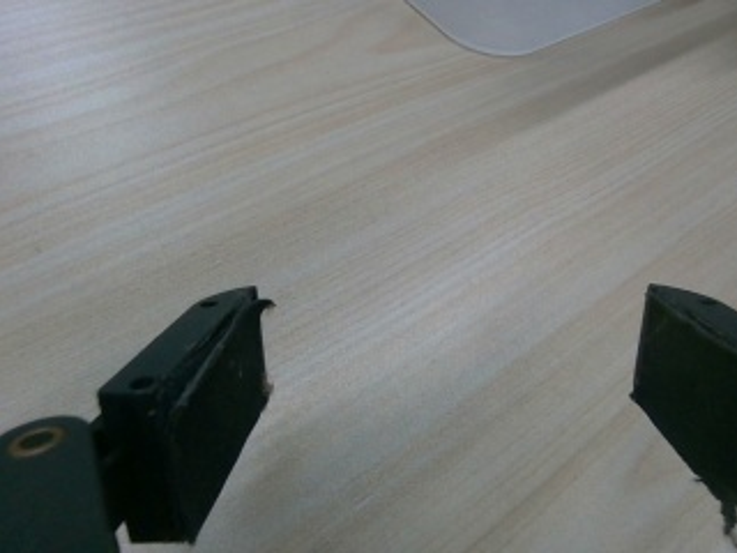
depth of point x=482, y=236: 6.9 in
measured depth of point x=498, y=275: 6.5 in
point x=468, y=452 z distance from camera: 5.3 in
